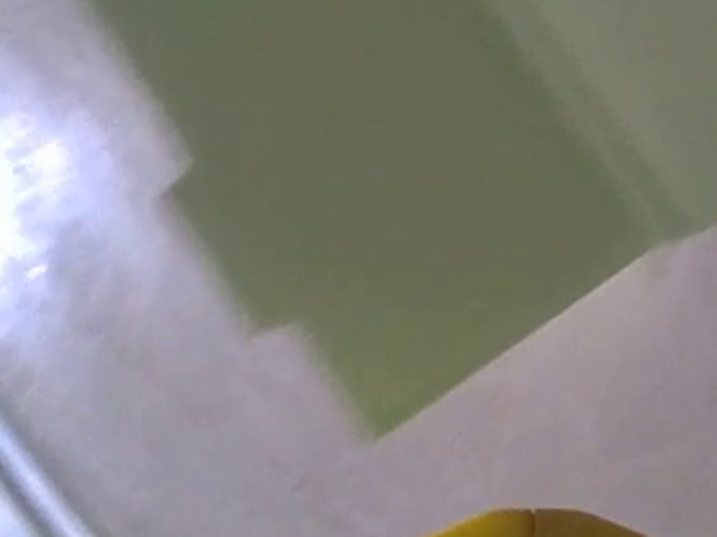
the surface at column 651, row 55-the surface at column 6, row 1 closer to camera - The surface at column 651, row 55.
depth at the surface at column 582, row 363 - 5.0 inches.
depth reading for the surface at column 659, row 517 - 5.0 inches.
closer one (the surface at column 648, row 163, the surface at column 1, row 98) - The surface at column 648, row 163.
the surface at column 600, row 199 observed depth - 4.6 inches.
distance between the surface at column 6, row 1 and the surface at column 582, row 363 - 4.7 inches.
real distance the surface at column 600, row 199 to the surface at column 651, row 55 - 0.7 inches.
